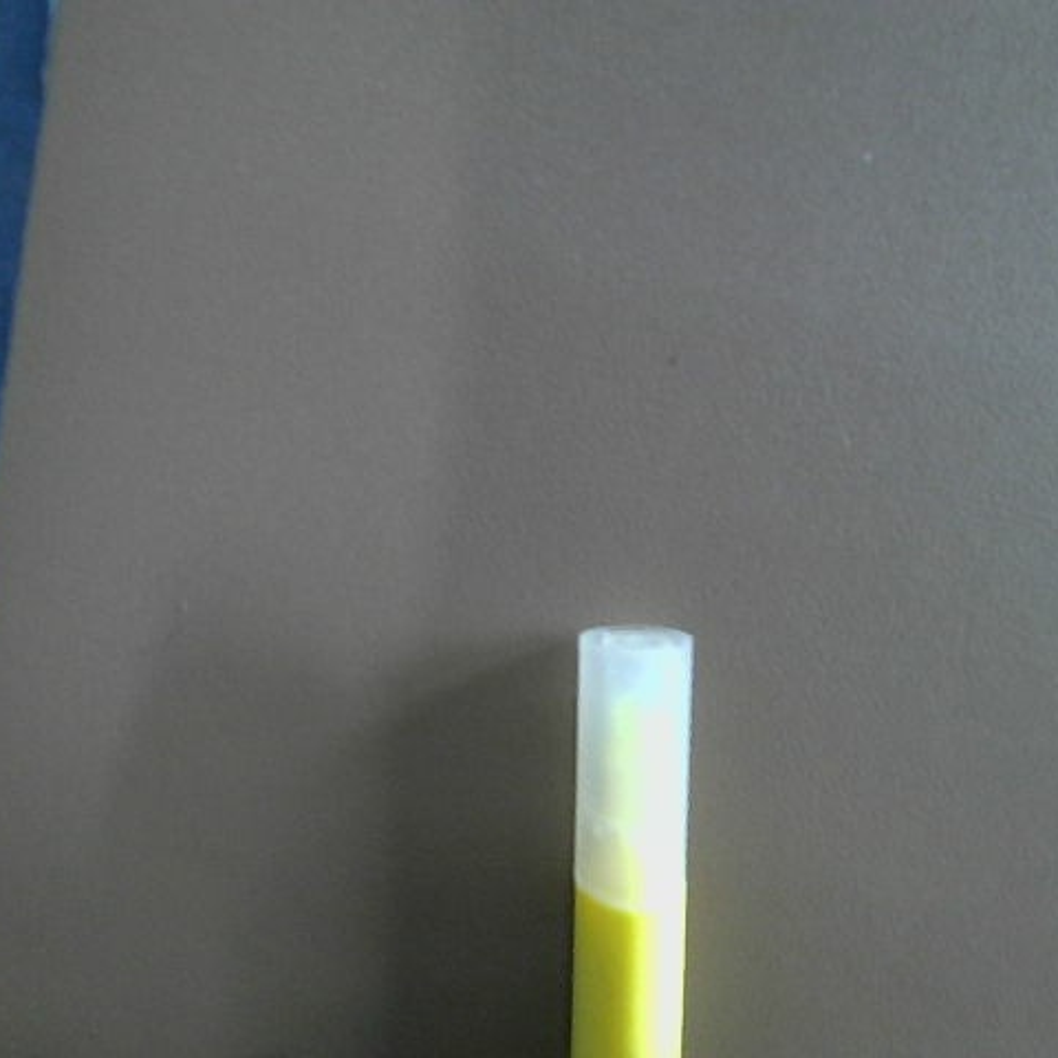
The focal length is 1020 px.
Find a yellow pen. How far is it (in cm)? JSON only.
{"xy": [633, 671], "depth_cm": 13.8}
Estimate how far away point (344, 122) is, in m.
0.14
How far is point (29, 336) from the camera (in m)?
0.14
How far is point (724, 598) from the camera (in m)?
0.15
